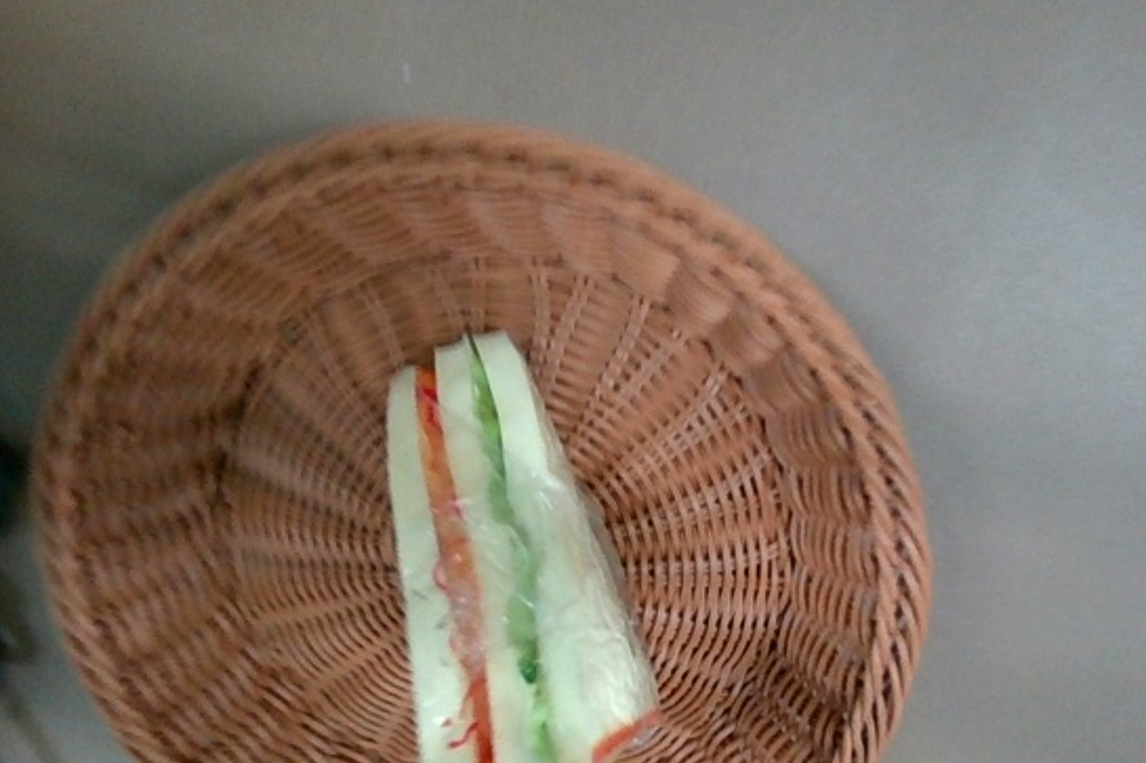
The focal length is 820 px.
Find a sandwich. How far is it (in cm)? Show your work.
Position in the image: (507, 591)
Opposite edges: (406, 603), (617, 580)
Span in the image = √((617 - 406)² + (603 - 580)²) = 212 px
True span ≈ 6.0 cm
Distance = focal length · true span / span in the image = 820 · 6.0 / 212 = 23.2 cm
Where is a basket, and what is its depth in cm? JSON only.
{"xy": [793, 501], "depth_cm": 28.7}
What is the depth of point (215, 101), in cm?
27.3
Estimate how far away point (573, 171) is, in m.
0.226
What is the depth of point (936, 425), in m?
0.291
